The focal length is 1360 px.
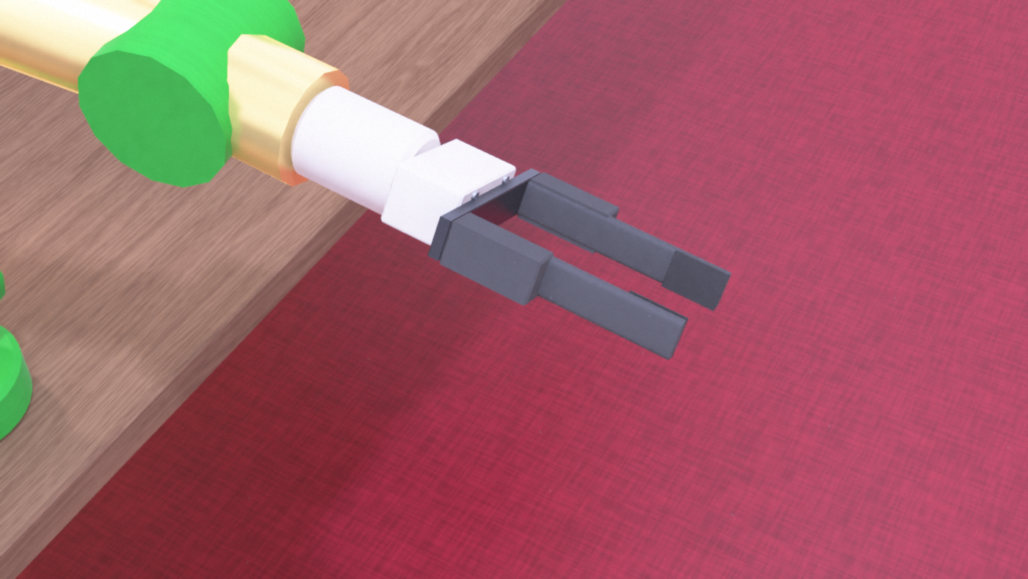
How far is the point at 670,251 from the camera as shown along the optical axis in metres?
0.627

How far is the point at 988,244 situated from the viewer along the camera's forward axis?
1966 millimetres

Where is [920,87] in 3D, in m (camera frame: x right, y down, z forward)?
(0.667, -0.332, 2.235)

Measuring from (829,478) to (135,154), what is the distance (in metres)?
1.203

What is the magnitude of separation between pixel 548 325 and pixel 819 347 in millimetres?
364

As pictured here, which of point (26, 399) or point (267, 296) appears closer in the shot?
point (26, 399)

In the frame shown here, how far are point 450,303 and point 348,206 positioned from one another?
0.871 meters

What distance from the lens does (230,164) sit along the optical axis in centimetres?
105.0

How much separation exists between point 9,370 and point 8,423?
0.109 feet

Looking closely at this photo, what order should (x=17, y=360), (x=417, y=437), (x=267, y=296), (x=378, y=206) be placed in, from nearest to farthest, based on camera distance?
(x=378, y=206), (x=17, y=360), (x=267, y=296), (x=417, y=437)

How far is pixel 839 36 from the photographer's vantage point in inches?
92.09

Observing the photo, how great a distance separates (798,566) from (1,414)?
1012 mm

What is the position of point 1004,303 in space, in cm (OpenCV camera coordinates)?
(67.7, 2.0, 188.1)

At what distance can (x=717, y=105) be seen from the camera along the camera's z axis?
2205 millimetres

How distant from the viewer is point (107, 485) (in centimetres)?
167.4

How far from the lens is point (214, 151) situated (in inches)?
24.92

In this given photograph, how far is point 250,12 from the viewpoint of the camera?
2.121ft

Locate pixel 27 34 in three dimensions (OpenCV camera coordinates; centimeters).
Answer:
(-22.2, -11.7, 62.2)

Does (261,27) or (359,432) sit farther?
(359,432)

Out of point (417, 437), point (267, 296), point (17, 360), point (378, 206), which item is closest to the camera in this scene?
point (378, 206)

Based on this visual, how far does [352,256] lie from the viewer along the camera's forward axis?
1.960m

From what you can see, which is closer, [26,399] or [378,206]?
[378,206]

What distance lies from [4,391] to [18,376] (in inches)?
0.62
